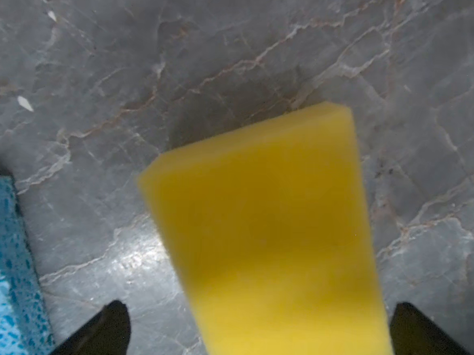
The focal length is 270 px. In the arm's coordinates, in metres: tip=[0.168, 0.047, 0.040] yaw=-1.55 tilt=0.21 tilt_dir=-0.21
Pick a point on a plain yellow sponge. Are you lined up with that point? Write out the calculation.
Plain yellow sponge: at (270, 230)
Spot straight below the gripper: (267, 309)
Offset right in the image ≈ 0.001 m
Offset up in the image ≈ 0.029 m
Image right, in the arm's axes = (cos(yaw), sin(yaw)) = (cos(-1.55), sin(-1.55)) = (0.021, -1.000)
Image up, in the arm's axes = (-sin(yaw), cos(yaw)) = (1.000, 0.021)
Move = offset right × image right + offset up × image up = 0.001 × (0.021, -1.000) + 0.029 × (1.000, 0.021) = (0.029, 0.000) m
New position = tip + move = (0.168, 0.047) + (0.029, 0.000) = (0.197, 0.047) m
Length of the move = √(0.029² + 0.000²) = 0.029 m
Lined up (within 0.02 m)? 0.029 ≥ 0.02, so no
